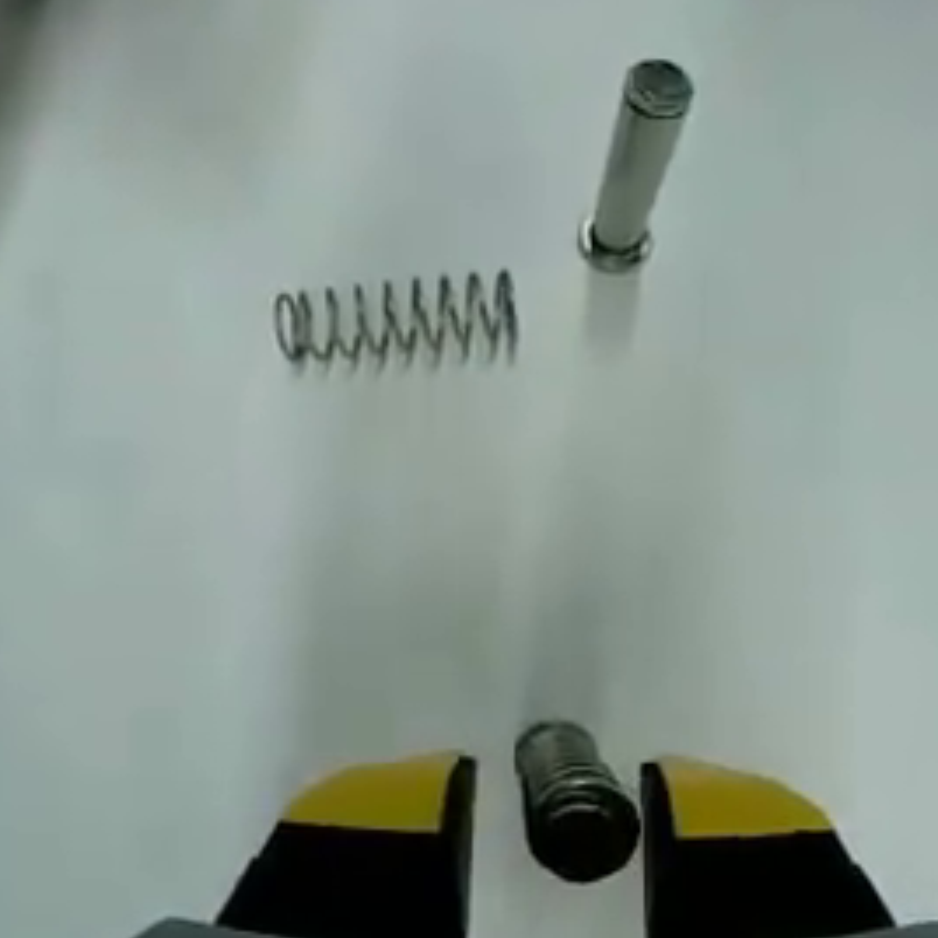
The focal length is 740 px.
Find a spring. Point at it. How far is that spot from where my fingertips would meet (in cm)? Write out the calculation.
Where the fingertips would meet: at (564, 780), depth ≈ 12.5 cm
Spring: at (463, 320), depth ≈ 16.3 cm
Ahead = object depth - fingertip depth = 16.3 - 12.5 = 3.8 cm
Right of the fingertips ≈ -2.2 cm
Down from the fingertips ≈ -8.9 cm
Distance = √(ahead² + right² + down²) = √(3.8² + (-2.2)² + (-8.9)²) = 9.9 cm
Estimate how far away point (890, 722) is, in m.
0.147
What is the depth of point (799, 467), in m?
0.159
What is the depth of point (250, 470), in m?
0.154
